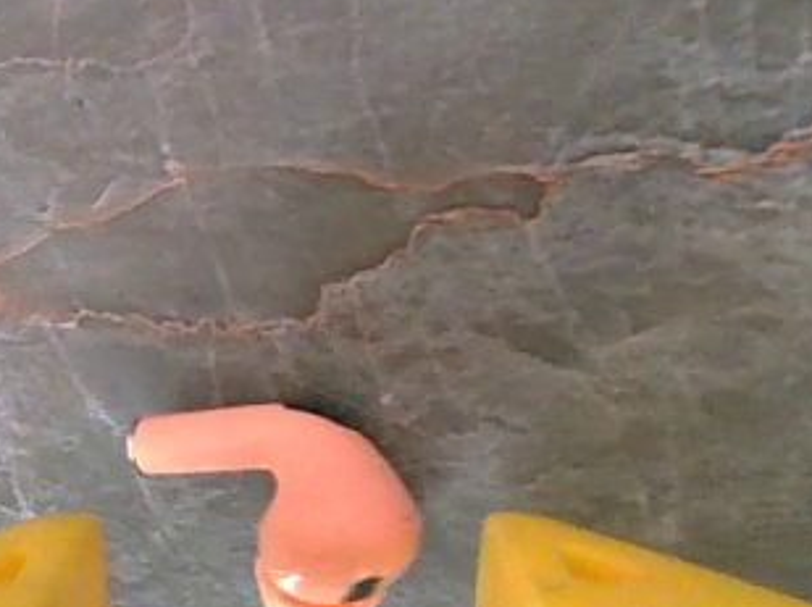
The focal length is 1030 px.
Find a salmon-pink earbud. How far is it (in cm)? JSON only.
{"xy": [340, 524], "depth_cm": 10.0}
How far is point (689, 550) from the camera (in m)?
0.09
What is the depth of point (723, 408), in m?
0.09
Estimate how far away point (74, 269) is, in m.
0.12
